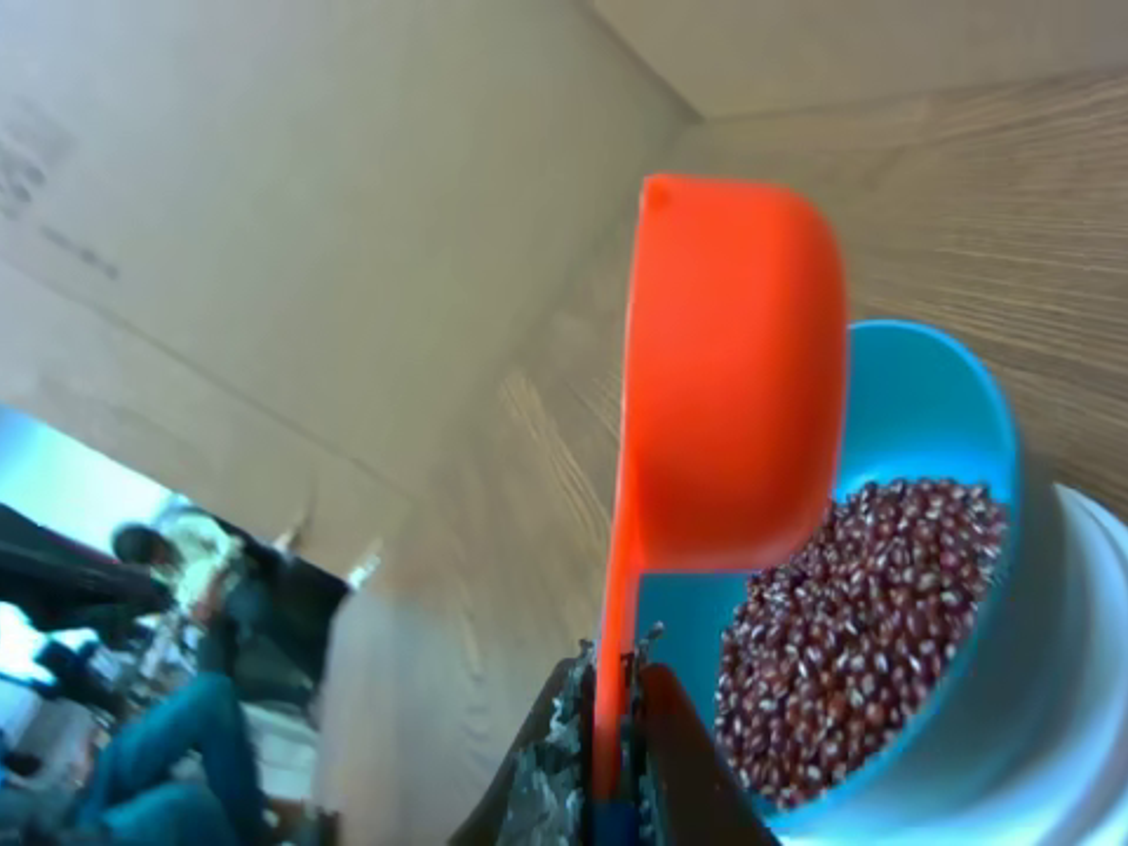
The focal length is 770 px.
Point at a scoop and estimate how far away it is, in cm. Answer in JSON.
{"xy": [736, 353], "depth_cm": 9.5}
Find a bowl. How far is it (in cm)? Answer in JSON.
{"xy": [957, 412], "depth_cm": 25.3}
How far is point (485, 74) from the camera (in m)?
0.867
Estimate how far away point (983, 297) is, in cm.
38.0
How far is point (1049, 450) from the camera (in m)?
0.302
